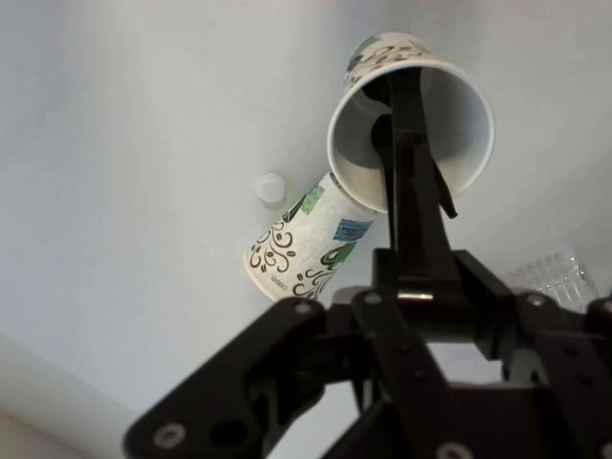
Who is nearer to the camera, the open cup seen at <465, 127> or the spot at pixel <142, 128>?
the open cup seen at <465, 127>
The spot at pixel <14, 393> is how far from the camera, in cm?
67.6 centimeters
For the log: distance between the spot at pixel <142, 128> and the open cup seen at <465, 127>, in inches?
11.7 inches
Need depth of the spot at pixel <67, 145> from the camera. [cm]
44.6 centimeters
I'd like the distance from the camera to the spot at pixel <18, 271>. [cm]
54.2 centimeters
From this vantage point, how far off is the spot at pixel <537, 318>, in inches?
4.5 inches
